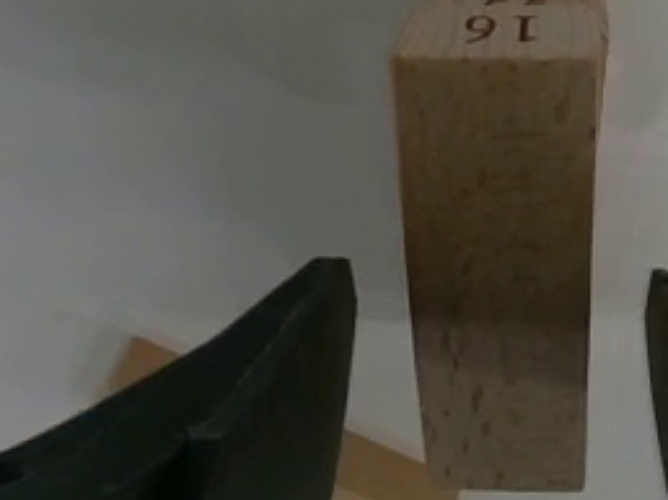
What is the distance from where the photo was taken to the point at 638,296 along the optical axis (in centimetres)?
18.4

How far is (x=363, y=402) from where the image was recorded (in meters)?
0.213

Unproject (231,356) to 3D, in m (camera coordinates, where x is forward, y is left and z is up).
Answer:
(0.108, 0.010, -0.010)

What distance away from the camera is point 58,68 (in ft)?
0.584

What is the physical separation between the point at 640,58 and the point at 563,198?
0.146 feet

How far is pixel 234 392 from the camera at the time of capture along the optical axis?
0.098m

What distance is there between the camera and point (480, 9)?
0.127 metres

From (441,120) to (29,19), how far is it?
0.278 ft

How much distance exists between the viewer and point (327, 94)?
171 mm

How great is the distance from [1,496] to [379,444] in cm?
15.2

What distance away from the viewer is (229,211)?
0.189 meters

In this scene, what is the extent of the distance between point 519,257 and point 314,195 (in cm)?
6.1

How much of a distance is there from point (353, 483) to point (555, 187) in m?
0.108

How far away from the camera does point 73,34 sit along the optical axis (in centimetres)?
17.3

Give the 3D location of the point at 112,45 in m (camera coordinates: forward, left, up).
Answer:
(0.173, 0.036, 0.034)

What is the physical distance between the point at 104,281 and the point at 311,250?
4.2 cm

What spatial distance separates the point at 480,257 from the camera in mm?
131

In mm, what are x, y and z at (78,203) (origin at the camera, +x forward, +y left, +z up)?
(195, 45, 9)
